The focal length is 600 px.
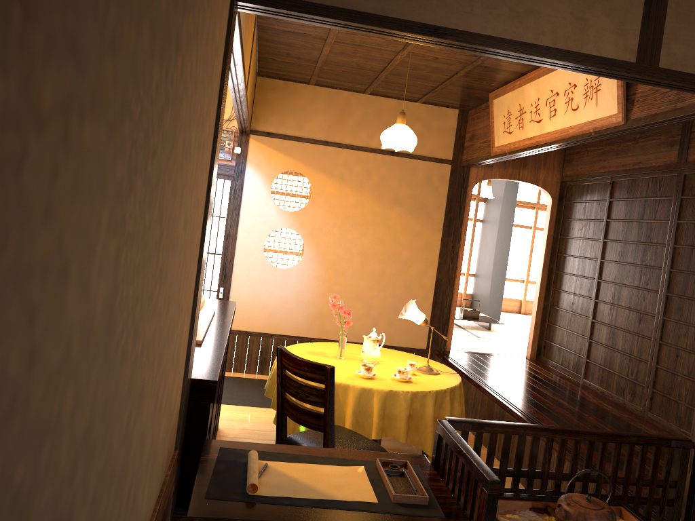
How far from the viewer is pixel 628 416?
4803mm

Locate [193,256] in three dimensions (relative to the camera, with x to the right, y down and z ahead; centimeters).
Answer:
(-52, 4, 202)

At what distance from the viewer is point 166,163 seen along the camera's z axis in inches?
47.7

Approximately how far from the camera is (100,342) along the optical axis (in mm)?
840

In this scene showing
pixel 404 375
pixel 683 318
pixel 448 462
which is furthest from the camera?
pixel 683 318

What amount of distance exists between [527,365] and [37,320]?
6258mm

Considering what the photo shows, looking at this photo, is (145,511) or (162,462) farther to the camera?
(162,462)

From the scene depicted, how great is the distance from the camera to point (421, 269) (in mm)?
6442

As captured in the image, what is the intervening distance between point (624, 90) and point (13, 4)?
3701 mm

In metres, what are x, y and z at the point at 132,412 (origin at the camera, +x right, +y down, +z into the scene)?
(-0.42, 0.33, 1.18)

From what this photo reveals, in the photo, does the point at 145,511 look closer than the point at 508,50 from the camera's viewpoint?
Yes

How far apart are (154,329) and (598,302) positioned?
5.17 metres

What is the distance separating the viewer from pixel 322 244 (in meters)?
6.27

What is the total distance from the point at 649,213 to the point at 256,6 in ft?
13.4

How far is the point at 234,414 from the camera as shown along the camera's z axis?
4.94m

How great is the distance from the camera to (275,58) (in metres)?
5.36

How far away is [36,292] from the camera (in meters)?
0.56

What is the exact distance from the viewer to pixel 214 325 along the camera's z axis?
3.56m

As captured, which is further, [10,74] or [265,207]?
[265,207]

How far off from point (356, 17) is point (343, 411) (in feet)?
7.72

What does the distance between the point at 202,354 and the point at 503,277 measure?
7.59m

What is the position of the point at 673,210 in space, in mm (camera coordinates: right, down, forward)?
(2590, -258, 4778)

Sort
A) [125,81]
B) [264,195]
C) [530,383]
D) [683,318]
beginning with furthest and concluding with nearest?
[264,195], [530,383], [683,318], [125,81]
